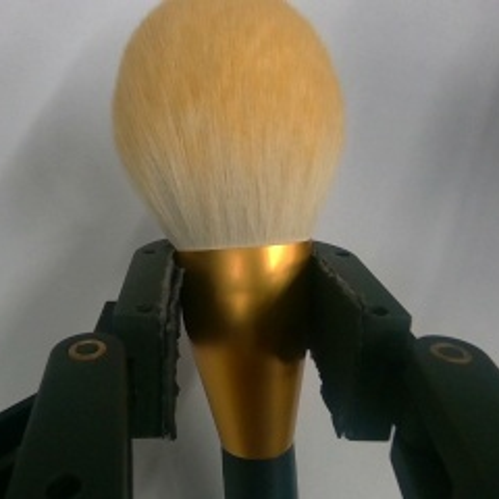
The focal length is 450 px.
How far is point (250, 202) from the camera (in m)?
0.074
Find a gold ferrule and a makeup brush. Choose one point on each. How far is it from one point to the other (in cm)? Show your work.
Gold ferrule: pixel (246, 283), depth ≈ 7.9 cm
Makeup brush: pixel (227, 100), depth ≈ 6.9 cm
Difference in the image plane ≈ 2.9 cm
Depth difference = 7.9 - 6.9 = 1.0 cm
Distance = √(difference in the image plane² + depth difference²) = √(2.9² + 1.0²) = 3.1 cm
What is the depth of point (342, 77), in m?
0.171
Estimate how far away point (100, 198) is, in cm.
13.9
